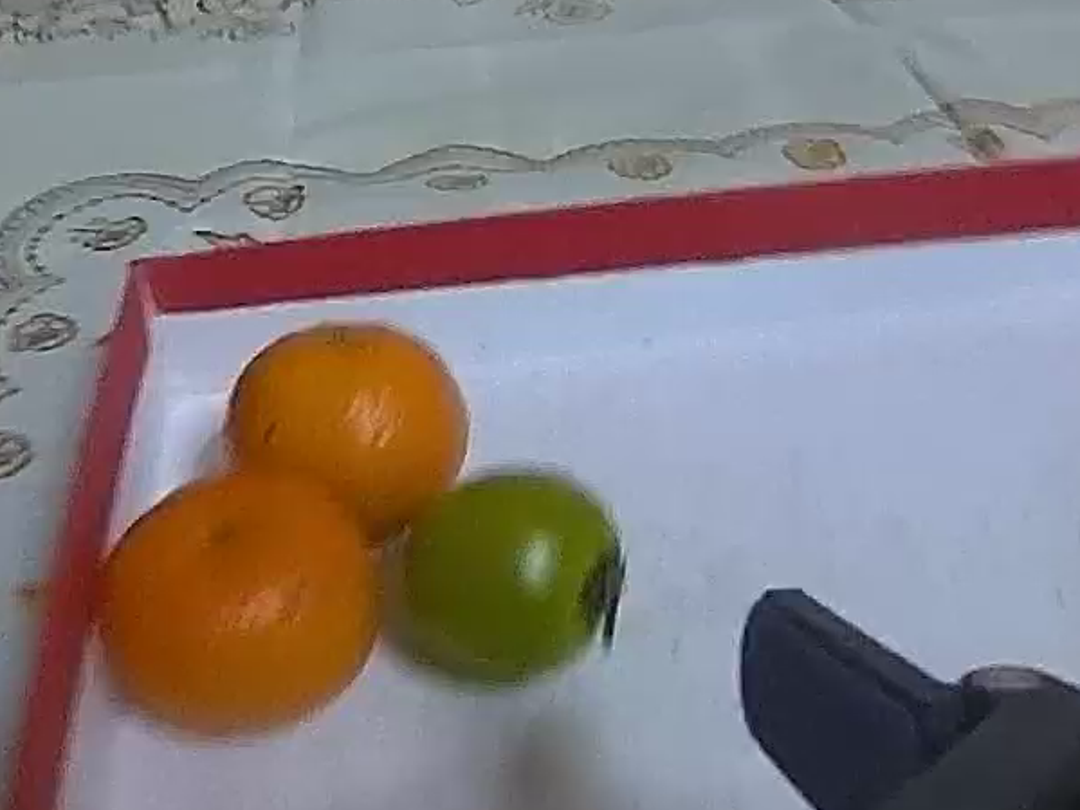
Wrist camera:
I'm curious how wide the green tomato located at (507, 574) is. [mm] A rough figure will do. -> about 36 millimeters
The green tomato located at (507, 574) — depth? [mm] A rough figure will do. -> about 203 millimeters
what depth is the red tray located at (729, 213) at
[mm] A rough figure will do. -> about 286 millimeters
